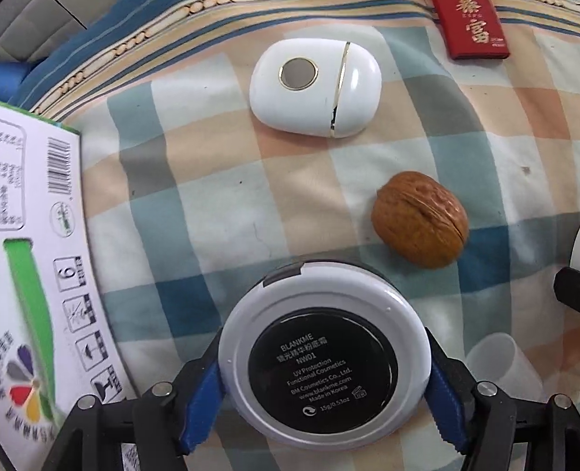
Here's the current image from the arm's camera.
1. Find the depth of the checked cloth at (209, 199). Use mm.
Somewhere near 123 millimeters.
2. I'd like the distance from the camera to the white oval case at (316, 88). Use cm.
Approximately 10.0 centimeters.
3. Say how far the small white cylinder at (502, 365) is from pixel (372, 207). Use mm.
It's about 96 millimeters.
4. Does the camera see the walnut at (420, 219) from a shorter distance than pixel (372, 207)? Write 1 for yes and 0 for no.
1
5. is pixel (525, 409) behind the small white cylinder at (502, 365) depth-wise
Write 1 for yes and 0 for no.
0
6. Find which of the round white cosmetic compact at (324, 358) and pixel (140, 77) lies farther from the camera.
It would be pixel (140, 77).
